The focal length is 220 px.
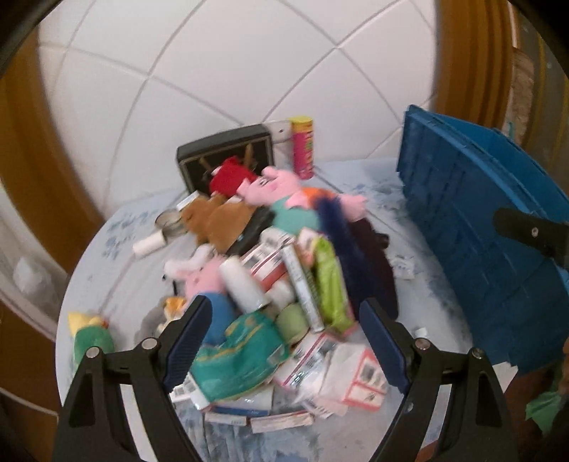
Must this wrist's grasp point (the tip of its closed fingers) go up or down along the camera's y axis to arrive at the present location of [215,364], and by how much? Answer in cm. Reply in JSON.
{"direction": "down", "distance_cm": 12.2}

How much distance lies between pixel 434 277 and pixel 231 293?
44.8 centimetres

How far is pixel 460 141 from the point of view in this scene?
26.4cm

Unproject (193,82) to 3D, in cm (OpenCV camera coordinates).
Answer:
(-27.8, -48.1, 49.9)

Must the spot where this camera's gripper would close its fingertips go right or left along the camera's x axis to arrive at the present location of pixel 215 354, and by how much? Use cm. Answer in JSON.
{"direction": "left", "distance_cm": 8.7}

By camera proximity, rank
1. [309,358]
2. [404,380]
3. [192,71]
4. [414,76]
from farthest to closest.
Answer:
[414,76] > [192,71] > [309,358] > [404,380]

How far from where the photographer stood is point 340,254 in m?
0.393

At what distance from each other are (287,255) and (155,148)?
64.1 cm

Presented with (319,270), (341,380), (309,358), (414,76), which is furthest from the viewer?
(414,76)

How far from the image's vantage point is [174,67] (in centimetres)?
44.0

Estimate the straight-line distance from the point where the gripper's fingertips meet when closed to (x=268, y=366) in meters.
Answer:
0.183

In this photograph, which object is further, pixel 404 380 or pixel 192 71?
pixel 192 71

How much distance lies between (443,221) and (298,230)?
30.2cm

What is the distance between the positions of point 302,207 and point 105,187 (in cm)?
81.2

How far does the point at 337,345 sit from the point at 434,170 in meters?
0.382

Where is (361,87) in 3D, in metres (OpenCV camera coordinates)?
(0.269, -0.535, 0.595)

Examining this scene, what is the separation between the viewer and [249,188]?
19.06 inches

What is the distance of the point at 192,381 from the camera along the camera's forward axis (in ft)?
0.871

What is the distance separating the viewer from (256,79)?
539 millimetres

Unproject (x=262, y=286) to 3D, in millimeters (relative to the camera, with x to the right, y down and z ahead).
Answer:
(-37, 79, 369)

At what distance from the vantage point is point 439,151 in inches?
12.62

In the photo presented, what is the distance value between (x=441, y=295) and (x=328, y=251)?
0.983 feet

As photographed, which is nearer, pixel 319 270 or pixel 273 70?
pixel 319 270

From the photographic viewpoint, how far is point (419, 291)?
1.334 feet

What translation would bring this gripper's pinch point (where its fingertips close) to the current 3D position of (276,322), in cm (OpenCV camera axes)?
(-1.2, 9.7, 20.5)

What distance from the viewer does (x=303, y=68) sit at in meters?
0.531

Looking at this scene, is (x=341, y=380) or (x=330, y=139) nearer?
(x=341, y=380)
